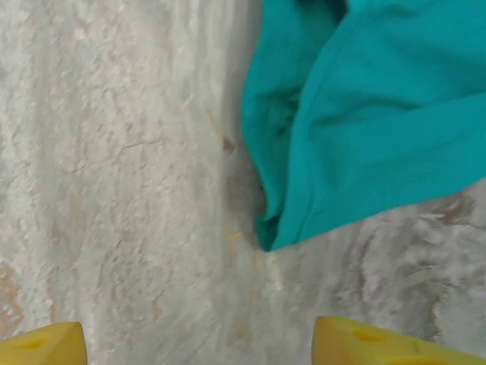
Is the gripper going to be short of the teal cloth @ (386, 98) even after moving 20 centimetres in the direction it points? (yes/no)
no
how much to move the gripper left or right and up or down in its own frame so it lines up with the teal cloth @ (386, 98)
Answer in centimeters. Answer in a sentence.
In gripper coordinates, pointing the fingers straight at the teal cloth @ (386, 98) calls for a shift of 9.3 centimetres to the right and 2.4 centimetres up.
